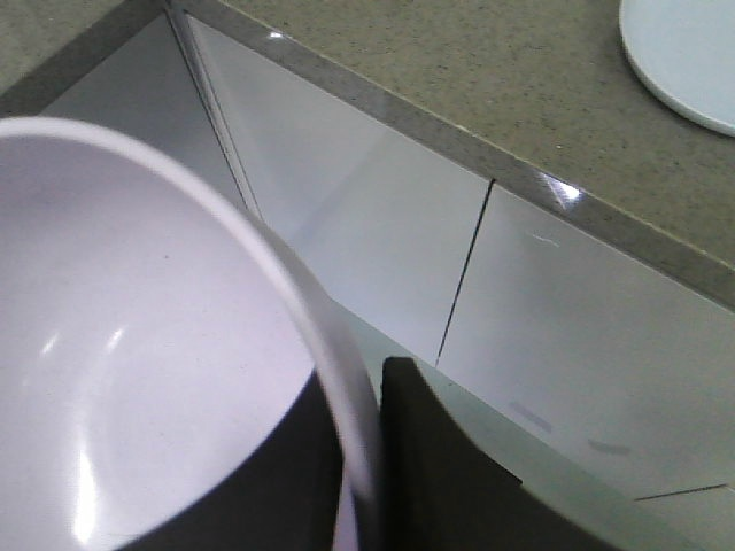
Which of pixel (110, 57) and pixel (601, 219) is at the greater distance from the camera?
pixel (110, 57)
Who's farther from the camera here, pixel (698, 277) or pixel (672, 367)?
pixel (672, 367)
Can you tell how far pixel (618, 334) is from the camera? Answer in centimeters.
59.0 cm
Between pixel (601, 219) and pixel (309, 520), what's the distance? Answer in centimeters.
44.9 cm
Say the depth of pixel (309, 520). Answer in centimeters.
6.3 cm
Find the depth of pixel (138, 152). Answer in centimeters.
10.7 cm
